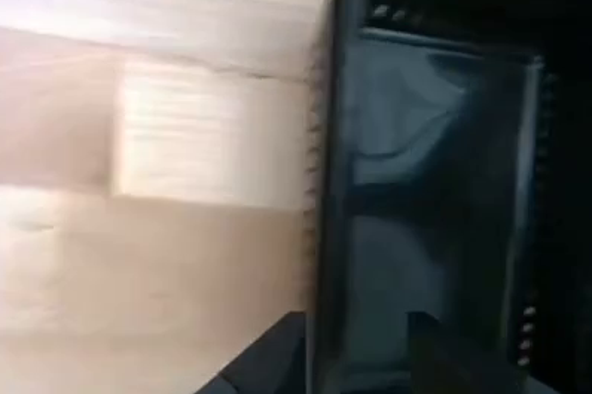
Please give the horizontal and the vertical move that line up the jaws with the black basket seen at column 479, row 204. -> right 5.4 centimeters, then up 0.5 centimeters
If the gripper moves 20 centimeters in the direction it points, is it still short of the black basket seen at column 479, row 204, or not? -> no
